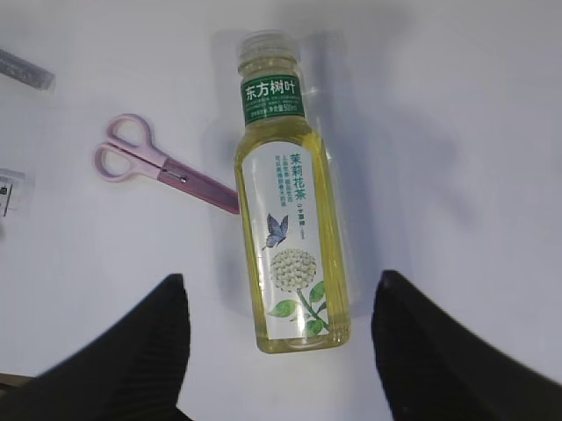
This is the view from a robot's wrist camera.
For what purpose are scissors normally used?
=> Scissors are normally used for cutting materials such as paper or tape.
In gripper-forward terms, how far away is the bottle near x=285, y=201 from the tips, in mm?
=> 134 millimeters
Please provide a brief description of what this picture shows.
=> The picture shows a bottle of yellowish drink with a green and white label lying on a pale surface beside a pair of pink scissors, with two dark gripper fingers at the lower edge.
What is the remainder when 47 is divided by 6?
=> The remainder is 5.
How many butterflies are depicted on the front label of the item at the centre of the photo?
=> One butterfly is depicted on the label.
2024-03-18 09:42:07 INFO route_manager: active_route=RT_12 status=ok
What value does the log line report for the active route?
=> The active route is reported as RT_12.
